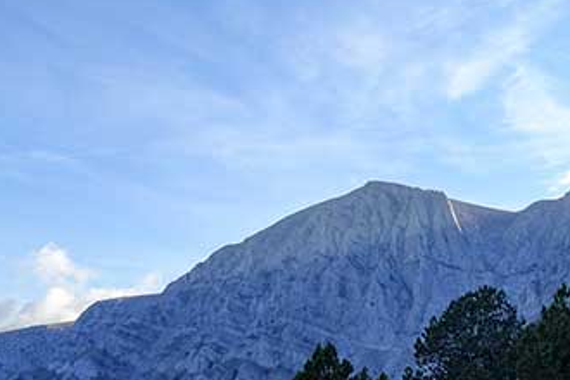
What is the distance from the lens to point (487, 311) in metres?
57.0

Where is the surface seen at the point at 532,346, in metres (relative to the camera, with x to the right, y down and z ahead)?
(17.19, 10.83, 43.80)

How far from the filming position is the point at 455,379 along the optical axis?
53.0 metres

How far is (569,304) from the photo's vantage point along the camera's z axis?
53.2 meters

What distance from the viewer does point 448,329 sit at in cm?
5716

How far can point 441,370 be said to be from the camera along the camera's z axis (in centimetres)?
5662

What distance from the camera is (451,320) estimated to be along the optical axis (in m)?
57.1

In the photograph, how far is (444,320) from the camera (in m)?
57.4

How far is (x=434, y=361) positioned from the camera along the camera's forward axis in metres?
57.9

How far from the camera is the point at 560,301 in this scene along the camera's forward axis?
50.0 meters

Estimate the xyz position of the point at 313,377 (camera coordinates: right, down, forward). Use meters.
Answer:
(1.92, 12.45, 42.47)
